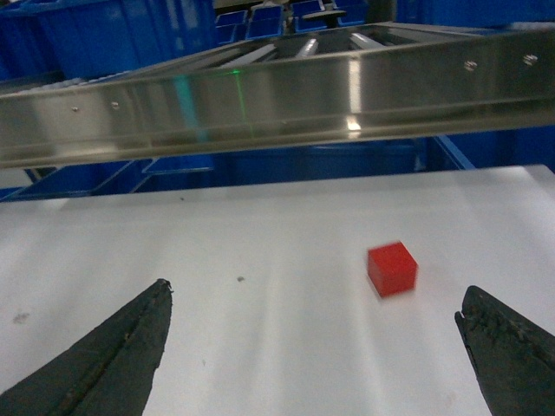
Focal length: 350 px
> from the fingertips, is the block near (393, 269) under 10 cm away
no
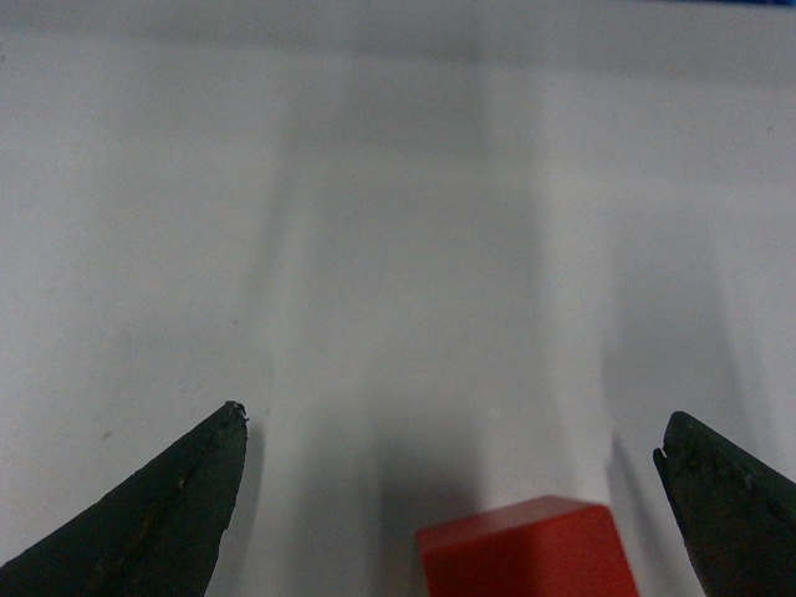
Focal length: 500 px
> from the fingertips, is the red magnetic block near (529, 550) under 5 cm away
yes
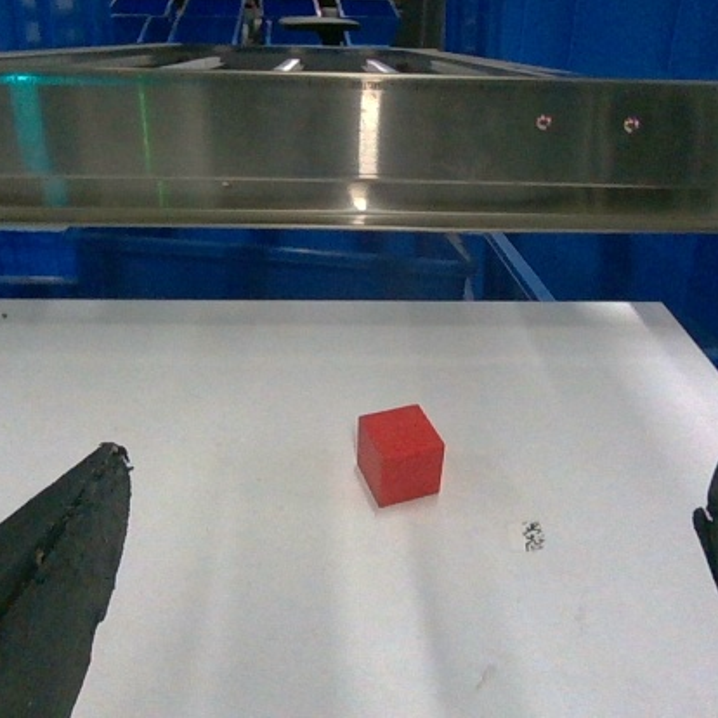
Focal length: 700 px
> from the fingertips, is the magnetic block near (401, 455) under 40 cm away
yes
